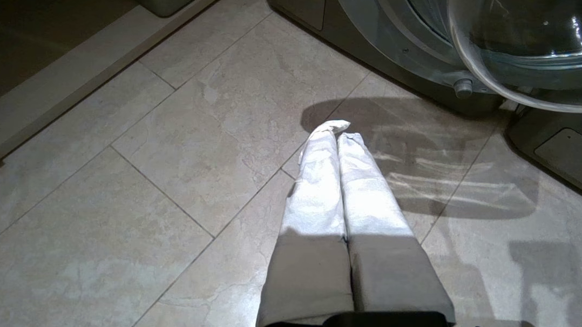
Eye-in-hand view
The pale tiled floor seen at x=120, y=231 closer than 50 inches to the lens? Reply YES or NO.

YES

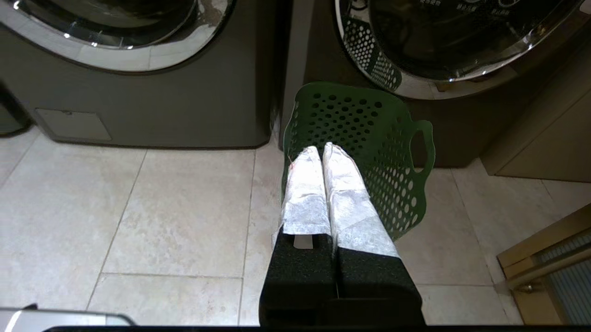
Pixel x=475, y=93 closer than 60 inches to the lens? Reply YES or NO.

YES

